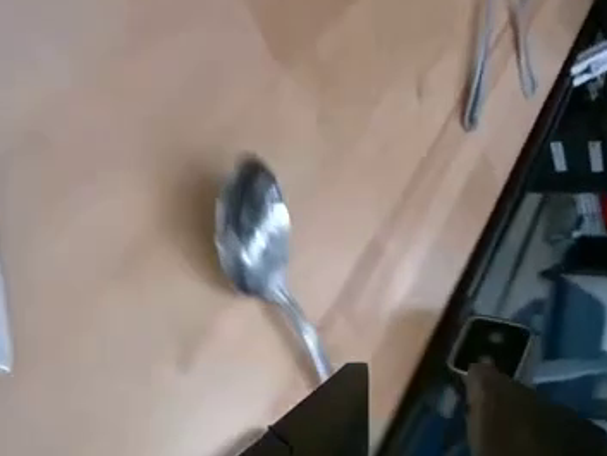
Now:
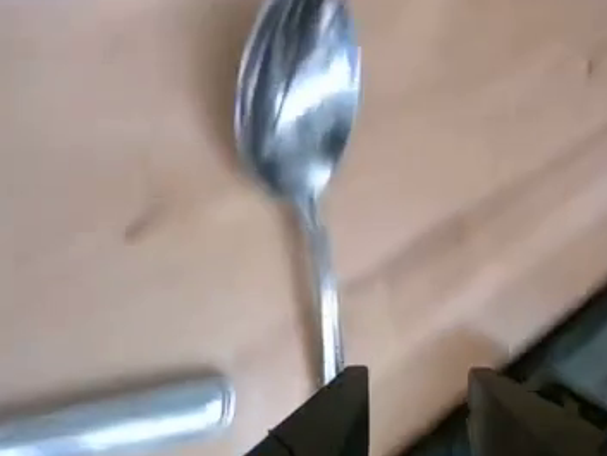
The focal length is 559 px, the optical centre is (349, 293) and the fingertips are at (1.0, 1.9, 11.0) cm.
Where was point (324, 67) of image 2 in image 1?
[268, 216]
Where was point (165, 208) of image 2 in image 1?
[197, 340]
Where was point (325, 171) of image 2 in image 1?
[283, 268]
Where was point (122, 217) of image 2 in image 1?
[169, 360]
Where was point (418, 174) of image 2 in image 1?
[337, 229]
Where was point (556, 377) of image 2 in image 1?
[476, 310]
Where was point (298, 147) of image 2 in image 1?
[264, 266]
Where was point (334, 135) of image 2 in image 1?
[282, 249]
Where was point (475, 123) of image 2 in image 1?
[359, 173]
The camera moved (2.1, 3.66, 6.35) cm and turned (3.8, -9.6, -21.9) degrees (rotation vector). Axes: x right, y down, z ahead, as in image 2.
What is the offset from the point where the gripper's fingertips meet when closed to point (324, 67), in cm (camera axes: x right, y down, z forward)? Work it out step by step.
Same point in image 1: (268, 216)
Lens distortion: small
Corrected for the turn = (268, 216) rotated by (-3.8, 9.6, 21.9) degrees = (387, 246)
Parallax in y = 246 - 67 = 179 px
Pixels from centre = 246 - 293 = -47 px
Depth = (focal length × move down - pixels from centre × move ahead) / parallax = (559 × 3.66 - (-47) × 6.35) / 179 = (2045.94 - (-298.45)) / 179 = 2344.39 / 179 = 13.1 cm
Right of the camera = (x - centre x) × depth / focal length = (324 - 349) × 13.1 / 559 = -0.6 cm
Down from the camera = (y - centre y) × depth / focal length = (67 - 293) × 13.1 / 559 = -5.3 cm
Offset = (right, down, depth) - fingertips = (-0.6, -5.3, 13.1) - (1.0, 1.9, 11.0) = (-1.6, -7.2, 2.1) cm
Would the fingertips close on that exact spot? no
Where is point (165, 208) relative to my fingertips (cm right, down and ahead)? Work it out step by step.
Same point in image 1: (197, 340)
Lens distortion: small
Corrected for the turn = (197, 340) rotated by (-3.8, 9.6, 21.9) degrees = (278, 333)
Parallax in y = 333 - 208 = 125 px
Pixels from centre = 333 - 293 = 40 px
Depth = (focal length × move down - pixels from centre × move ahead) / parallax = (559 × 3.66 - 40 × 6.35) / 125 = (2045.94 - 254) / 125 = 1791.94 / 125 = 14.3 cm
Right of the camera = (x - centre x) × depth / focal length = (165 - 349) × 14.3 / 559 = -4.7 cm
Down from the camera = (y - centre y) × depth / focal length = (208 - 293) × 14.3 / 559 = -2.2 cm
Offset = (right, down, depth) - fingertips = (-4.7, -2.2, 14.3) - (1.0, 1.9, 11.0) = (-5.7, -4.1, 3.3) cm
Would the fingertips close on that exact spot? no
